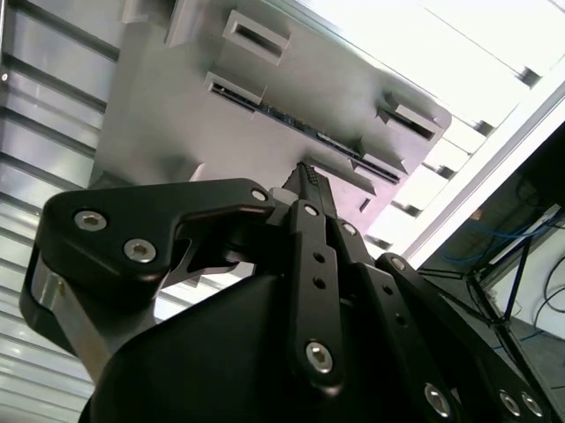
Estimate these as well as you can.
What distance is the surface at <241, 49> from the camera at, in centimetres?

21.8 cm

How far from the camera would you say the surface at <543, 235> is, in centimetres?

110.0 cm

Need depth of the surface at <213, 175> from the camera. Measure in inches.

10.5 in

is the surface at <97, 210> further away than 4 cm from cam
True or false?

true

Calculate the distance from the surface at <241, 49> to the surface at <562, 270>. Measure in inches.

55.8 in

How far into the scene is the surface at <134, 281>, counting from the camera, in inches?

2.8 in

